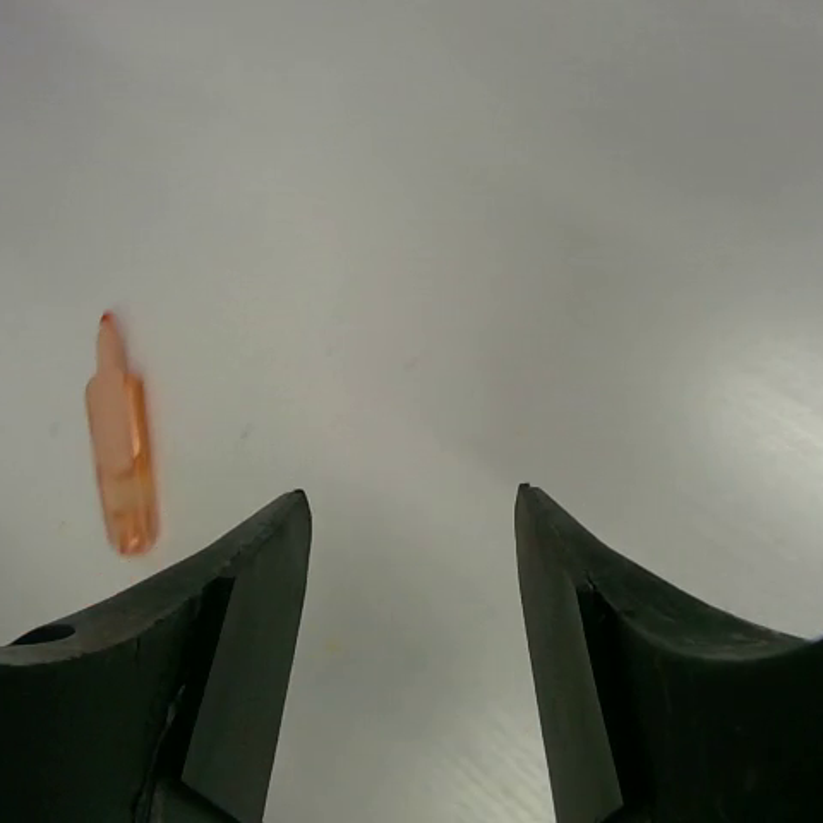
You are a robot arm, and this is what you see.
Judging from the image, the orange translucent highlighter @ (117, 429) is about 11.4 centimetres long.
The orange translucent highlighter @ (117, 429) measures 2.6 centimetres across.
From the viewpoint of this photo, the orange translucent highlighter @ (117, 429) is 30.4 centimetres away.
